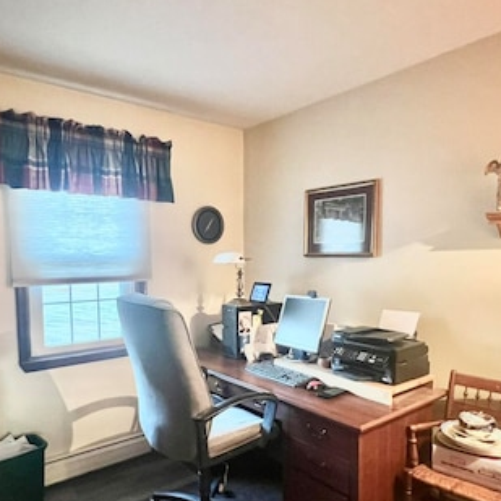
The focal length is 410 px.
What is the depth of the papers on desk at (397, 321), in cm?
218.1
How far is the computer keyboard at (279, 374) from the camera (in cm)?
223.8
